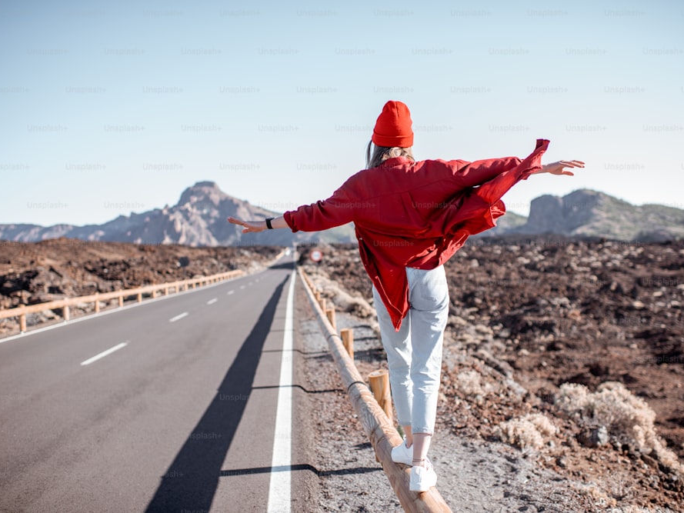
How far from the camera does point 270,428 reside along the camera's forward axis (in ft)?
16.5

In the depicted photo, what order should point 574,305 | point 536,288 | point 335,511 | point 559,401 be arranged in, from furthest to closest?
1. point 536,288
2. point 574,305
3. point 559,401
4. point 335,511

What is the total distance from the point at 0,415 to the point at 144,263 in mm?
34247

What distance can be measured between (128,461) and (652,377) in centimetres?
1114

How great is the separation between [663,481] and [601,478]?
2.86 feet

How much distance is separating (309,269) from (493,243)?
28.2 m

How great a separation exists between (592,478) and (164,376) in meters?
5.91

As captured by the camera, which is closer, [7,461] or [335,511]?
[335,511]

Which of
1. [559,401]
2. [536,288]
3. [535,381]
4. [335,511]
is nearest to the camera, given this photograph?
[335,511]

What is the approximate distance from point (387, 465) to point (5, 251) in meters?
38.0

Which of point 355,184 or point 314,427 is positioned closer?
point 355,184

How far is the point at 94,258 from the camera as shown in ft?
133

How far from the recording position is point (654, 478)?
4554 millimetres

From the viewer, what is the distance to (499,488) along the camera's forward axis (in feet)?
11.9

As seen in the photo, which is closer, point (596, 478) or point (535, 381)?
point (596, 478)

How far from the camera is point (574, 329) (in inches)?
609

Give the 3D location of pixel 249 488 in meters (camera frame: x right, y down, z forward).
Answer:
(-0.73, 1.83, 3.70)

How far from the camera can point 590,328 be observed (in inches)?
615

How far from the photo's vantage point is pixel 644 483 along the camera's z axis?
4.35 meters

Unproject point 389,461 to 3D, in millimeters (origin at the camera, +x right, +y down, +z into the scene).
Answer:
(291, 1242, 2809)

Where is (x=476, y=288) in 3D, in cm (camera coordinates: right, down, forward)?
(716, 171, 2450)

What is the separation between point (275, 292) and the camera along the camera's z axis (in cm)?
2527

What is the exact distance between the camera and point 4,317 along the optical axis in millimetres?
10971
